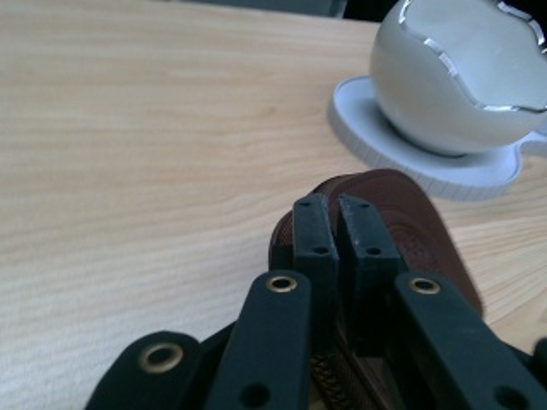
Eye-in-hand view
I need the depth offset of pixel (404, 164) relative to pixel (16, 270), please. -> 9.6 cm
Quick one: depth of pixel (134, 113)? -> 26.1 cm
Estimate how far pixel (479, 152) lies from pixel (205, 277) in the physical scene. -> 22.1 cm
